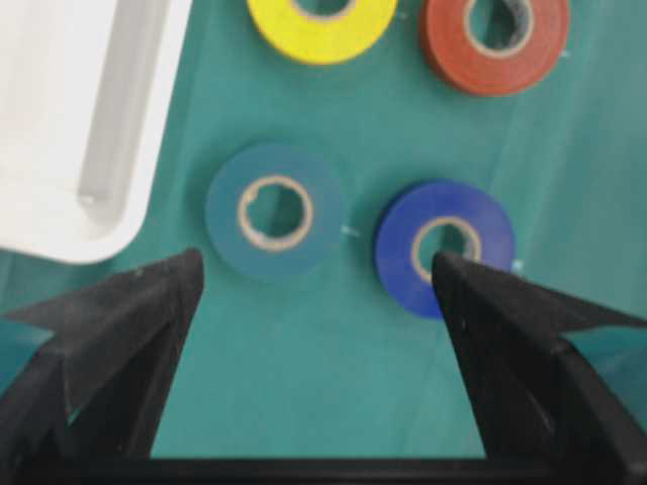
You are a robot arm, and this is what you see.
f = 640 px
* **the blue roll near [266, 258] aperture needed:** 7.1 cm
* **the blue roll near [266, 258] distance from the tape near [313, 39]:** 11.3 cm
